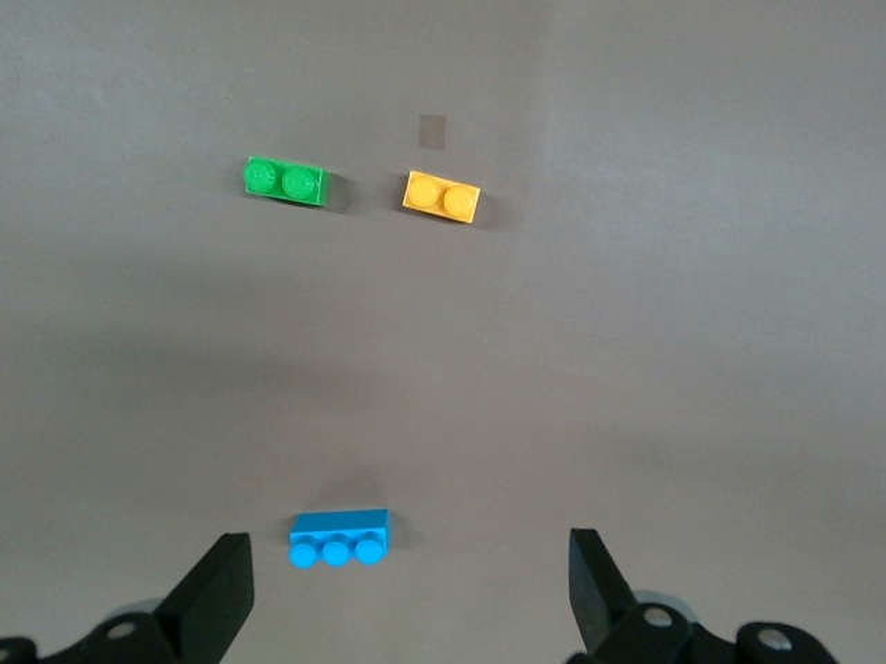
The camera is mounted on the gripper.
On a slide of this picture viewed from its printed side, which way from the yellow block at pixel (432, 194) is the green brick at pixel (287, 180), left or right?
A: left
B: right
A
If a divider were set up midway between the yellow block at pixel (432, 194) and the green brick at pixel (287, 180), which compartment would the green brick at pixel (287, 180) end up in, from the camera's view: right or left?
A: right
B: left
B
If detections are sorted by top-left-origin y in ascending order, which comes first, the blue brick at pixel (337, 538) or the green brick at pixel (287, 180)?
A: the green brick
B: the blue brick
A
